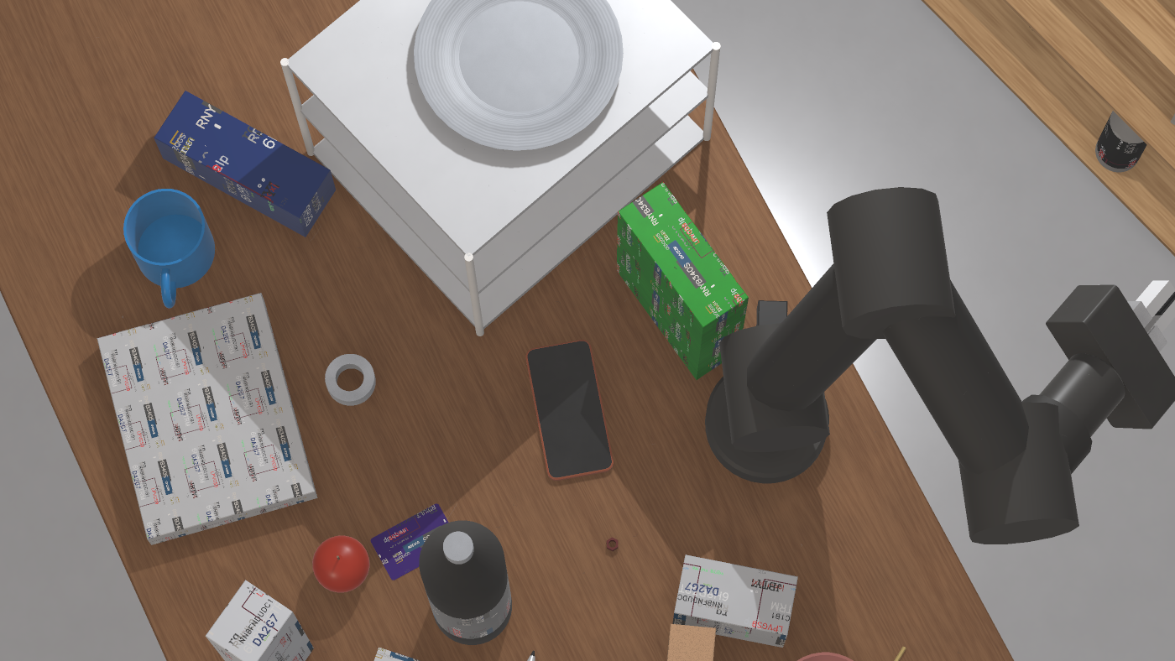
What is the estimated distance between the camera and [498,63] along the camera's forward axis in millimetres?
2868

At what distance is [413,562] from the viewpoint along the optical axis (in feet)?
9.828

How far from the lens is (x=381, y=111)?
9.376ft

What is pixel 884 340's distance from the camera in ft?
12.359

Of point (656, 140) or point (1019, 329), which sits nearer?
point (656, 140)

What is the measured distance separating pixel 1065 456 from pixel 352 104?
843mm

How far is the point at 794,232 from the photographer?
3.813 m

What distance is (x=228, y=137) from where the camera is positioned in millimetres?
3069

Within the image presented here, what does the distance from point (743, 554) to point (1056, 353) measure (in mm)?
927

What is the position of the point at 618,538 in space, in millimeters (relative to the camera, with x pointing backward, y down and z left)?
(-3003, 232, -35)

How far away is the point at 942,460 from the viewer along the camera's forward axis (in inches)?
146.35

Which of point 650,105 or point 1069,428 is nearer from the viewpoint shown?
point 1069,428

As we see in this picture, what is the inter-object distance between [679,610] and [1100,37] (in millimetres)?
1186

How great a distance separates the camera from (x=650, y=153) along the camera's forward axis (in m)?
3.125

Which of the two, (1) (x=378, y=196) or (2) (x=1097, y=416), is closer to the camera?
(2) (x=1097, y=416)

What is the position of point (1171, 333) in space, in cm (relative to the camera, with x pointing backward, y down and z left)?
(-376.8, 0.4, -81.4)

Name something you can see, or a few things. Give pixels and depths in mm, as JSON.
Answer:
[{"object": "box", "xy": [245, 163], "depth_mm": 3059}]

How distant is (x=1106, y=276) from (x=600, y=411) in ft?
3.454
